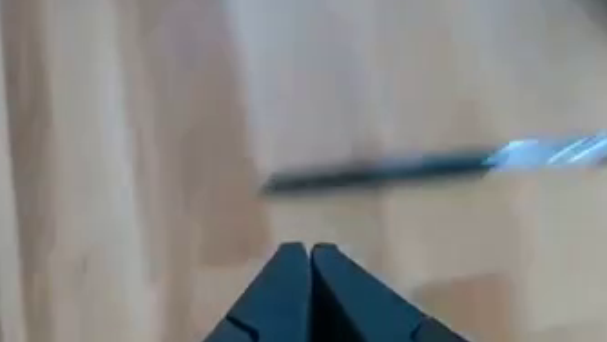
Estimate how far the point at (294, 234) lies from the point at (388, 335) in the physical scene. -> 5.4 in
Estimate how far the point at (158, 250) lies from the point at (223, 118) in the physical scene. -> 2.1 in
Estimate how far the point at (484, 40) lies from the point at (192, 181) in the physical scene. -> 4.8 in
Camera-to-point at (192, 181) range? -> 8.2 in
Judge whether the point at (294, 234) lies more than 20 in away from the camera. -> no
